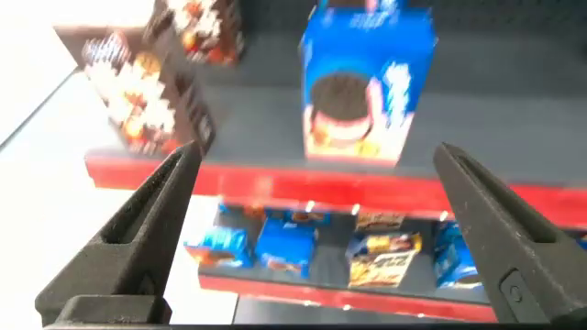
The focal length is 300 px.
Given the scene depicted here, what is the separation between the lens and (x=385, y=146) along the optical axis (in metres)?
0.284

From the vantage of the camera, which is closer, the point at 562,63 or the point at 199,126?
the point at 199,126

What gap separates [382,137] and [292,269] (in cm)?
41.9

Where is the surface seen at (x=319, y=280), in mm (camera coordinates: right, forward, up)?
(54, 621, -233)

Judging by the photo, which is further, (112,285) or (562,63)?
(562,63)

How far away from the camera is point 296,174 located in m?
0.303

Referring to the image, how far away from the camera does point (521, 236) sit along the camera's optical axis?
7.8 centimetres

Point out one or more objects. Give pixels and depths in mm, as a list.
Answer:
- brown box (142, 92): 261 mm

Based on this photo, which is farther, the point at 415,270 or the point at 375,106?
the point at 415,270

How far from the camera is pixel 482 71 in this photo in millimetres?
385

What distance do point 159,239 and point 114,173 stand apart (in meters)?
0.294

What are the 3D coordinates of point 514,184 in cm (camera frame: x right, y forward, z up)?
(20.9, 28.1, -1.5)

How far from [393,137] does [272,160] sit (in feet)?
0.397

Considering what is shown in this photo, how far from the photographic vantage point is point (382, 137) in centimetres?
27.7

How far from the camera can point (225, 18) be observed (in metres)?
0.381

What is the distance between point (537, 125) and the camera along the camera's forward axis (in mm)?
323

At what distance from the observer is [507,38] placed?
43.6 cm
